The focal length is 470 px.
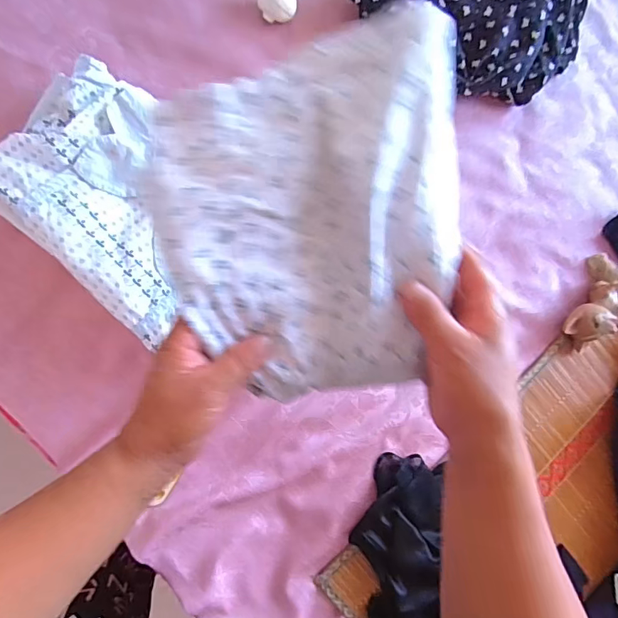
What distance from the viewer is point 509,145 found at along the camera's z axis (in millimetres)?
635

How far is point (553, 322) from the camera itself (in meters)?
0.63

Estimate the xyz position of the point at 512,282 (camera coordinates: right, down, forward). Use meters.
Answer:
(0.264, -0.033, 0.616)

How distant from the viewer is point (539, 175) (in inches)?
25.10

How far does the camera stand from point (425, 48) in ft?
0.93

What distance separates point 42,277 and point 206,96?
1.069 feet

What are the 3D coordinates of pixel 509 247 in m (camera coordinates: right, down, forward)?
(0.260, -0.078, 0.618)

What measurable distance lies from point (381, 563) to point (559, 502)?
0.817 ft

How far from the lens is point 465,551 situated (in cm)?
29.4

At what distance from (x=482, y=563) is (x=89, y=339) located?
44.2 cm

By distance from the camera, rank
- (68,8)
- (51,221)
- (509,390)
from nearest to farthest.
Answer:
(509,390) → (51,221) → (68,8)

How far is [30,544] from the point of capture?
0.818ft

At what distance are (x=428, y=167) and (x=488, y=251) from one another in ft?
1.19

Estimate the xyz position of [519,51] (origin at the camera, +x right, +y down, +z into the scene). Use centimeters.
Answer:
(25.1, -30.6, 58.2)

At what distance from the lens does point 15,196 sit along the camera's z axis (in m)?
0.45

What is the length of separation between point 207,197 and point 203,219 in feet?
0.05

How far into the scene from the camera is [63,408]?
0.51 m

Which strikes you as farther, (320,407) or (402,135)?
(320,407)

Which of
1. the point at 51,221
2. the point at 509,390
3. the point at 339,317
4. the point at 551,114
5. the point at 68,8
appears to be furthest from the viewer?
the point at 551,114

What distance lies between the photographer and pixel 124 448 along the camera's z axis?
27.9 centimetres

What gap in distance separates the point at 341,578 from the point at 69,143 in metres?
0.57

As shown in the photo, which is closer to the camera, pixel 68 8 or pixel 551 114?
pixel 68 8

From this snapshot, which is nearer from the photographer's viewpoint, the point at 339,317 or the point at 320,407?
the point at 339,317
